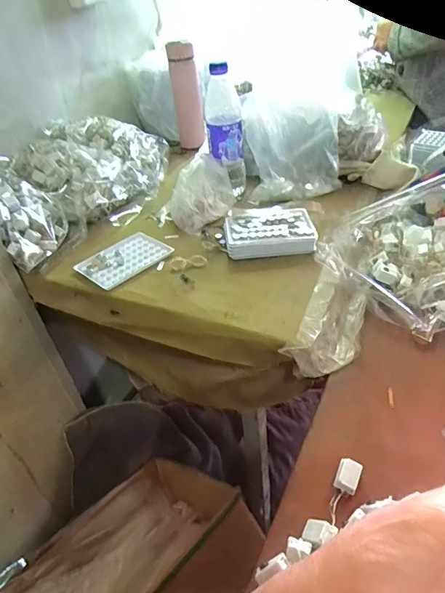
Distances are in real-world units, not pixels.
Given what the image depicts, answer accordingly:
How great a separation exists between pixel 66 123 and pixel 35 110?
0.076 meters

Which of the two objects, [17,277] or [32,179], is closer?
[17,277]

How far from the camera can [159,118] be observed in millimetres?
1219

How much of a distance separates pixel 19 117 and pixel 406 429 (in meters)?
1.037

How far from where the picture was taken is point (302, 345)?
493mm

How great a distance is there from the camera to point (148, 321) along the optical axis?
1.882ft

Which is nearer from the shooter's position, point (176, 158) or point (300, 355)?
point (300, 355)

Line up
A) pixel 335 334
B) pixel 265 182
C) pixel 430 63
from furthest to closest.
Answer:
pixel 430 63 → pixel 265 182 → pixel 335 334

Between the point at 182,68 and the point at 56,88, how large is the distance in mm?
313

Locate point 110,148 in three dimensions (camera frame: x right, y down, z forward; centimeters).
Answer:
(-24.2, -31.9, 91.7)

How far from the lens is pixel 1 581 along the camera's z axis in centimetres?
70.6

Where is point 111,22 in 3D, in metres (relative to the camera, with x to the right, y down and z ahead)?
(-0.298, -0.738, 1.144)

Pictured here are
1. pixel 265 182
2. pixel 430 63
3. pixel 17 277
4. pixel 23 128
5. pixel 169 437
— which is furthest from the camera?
pixel 430 63

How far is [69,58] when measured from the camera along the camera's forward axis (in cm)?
104.8

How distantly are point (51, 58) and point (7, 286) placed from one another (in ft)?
2.120

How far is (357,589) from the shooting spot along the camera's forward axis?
7.04 inches

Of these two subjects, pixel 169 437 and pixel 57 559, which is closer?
pixel 57 559

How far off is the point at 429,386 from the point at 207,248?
37.0 cm

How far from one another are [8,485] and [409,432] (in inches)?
25.60

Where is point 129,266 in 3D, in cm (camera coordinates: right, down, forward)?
(-14.7, -4.7, 66.9)

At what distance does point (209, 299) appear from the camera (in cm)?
58.1

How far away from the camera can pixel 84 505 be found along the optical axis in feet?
2.773

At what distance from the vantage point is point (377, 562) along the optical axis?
18.0 cm
